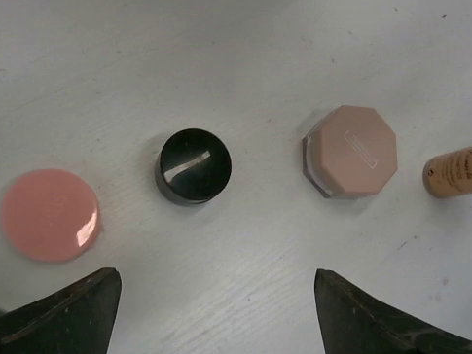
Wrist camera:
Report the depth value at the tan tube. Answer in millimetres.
292 mm
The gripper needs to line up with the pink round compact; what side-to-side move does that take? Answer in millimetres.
101 mm to the left
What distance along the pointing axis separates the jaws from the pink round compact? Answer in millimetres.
71 mm
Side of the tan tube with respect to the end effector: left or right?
right
